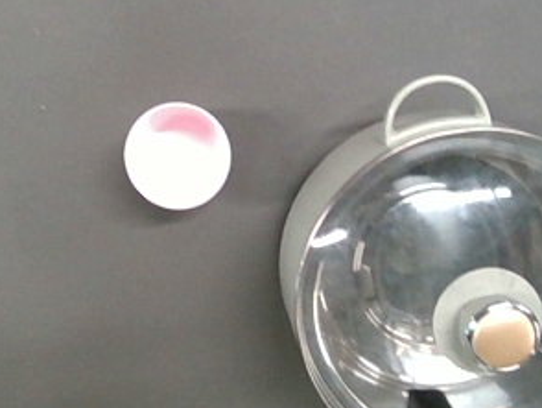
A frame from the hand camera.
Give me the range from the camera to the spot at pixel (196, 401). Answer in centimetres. 63.1 cm
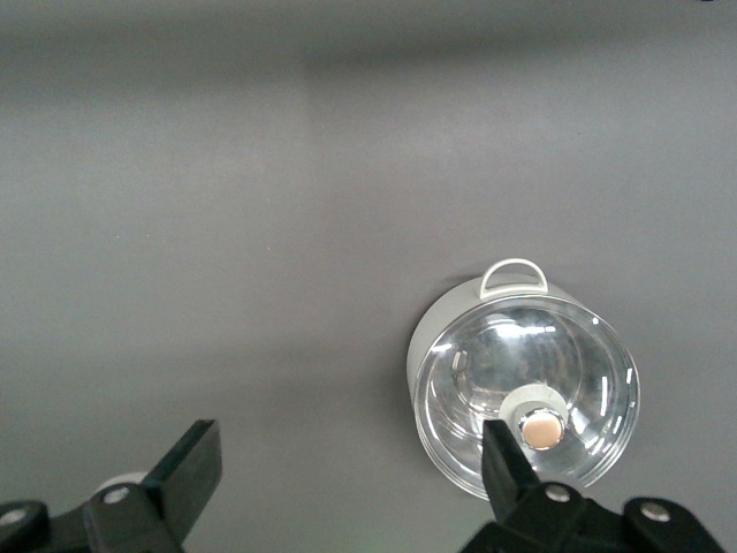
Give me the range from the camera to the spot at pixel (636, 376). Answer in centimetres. 46.6 cm
